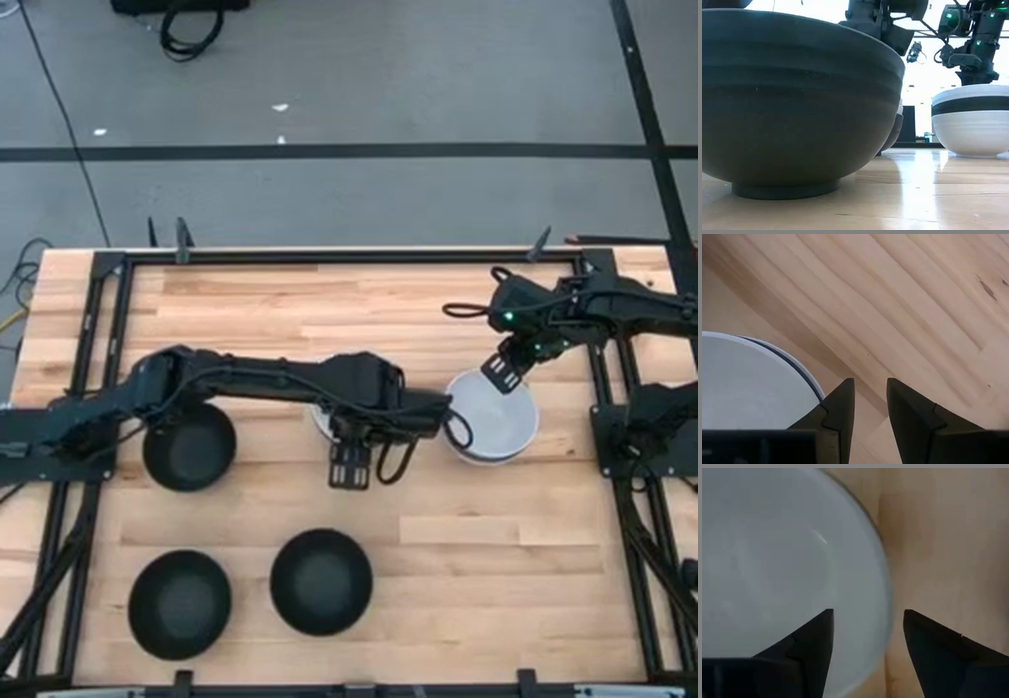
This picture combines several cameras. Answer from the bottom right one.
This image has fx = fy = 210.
The sideways and vertical offset from the gripper's axis to the white bowl at [745, 564] is 117 millimeters left and 6 millimeters up.
